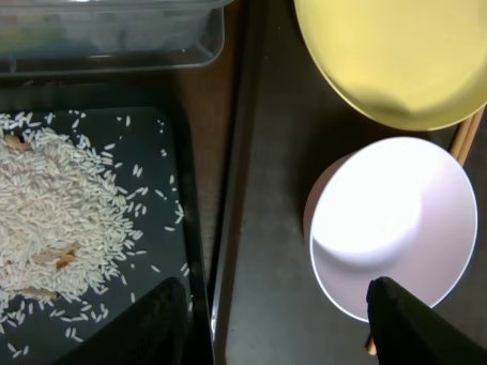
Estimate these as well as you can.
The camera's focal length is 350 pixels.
What is the depth value of the round yellow plate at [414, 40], in inches?
about 10.2 inches
Looking at the image, is the round yellow plate situated on the gripper's left or right?
right
By how much, and which way, is the white bowl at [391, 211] off to the side of the gripper, in inches?
right: 3.5 inches
What is the up/down distance the TCP must travel in the tool frame to align with the round yellow plate, in inches?
up: 1.9 inches
By how much should the gripper move forward to bring its tips level with the white bowl, in inches?
about 6.3 inches
